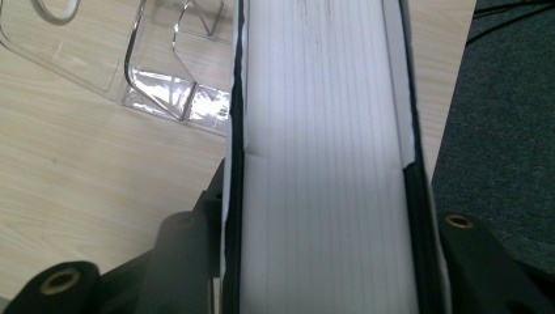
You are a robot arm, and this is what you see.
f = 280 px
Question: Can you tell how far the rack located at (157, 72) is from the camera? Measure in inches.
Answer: 12.3in

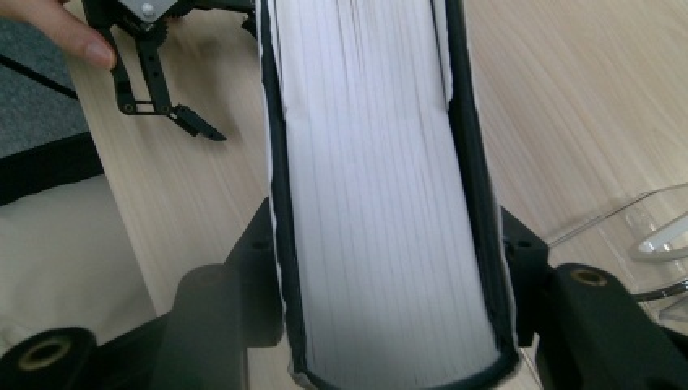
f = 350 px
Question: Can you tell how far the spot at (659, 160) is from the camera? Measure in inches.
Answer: 11.0in

